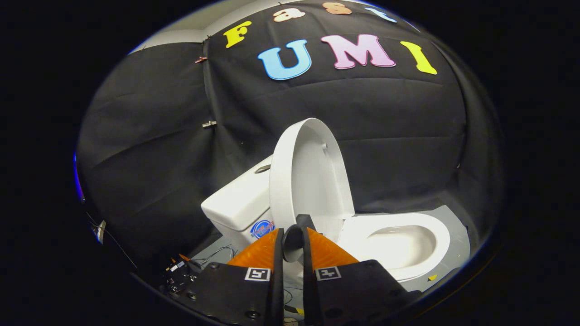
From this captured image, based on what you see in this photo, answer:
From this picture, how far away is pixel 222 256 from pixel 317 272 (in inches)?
49.22

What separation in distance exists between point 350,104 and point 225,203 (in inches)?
30.22

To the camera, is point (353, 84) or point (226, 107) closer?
point (353, 84)

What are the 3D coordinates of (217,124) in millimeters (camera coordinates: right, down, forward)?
(-585, -388, 985)

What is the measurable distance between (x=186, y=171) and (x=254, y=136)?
1.901 ft

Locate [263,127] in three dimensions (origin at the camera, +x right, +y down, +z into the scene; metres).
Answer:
(-0.202, -0.307, 0.912)

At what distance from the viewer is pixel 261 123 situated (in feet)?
2.958

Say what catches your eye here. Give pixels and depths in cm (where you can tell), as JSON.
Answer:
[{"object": "seat", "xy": [398, 244]}, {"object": "tank", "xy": [242, 203], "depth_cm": 21.8}]

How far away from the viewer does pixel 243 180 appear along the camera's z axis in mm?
324

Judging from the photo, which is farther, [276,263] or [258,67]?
[258,67]

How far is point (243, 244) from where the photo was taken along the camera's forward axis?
0.229 meters

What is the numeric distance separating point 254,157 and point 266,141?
0.184 meters

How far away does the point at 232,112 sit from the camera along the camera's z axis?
923mm

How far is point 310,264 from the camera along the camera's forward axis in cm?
7.7

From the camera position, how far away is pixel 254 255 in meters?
0.088

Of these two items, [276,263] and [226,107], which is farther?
[226,107]

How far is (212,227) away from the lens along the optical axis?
40.80 inches

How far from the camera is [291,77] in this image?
0.699 meters
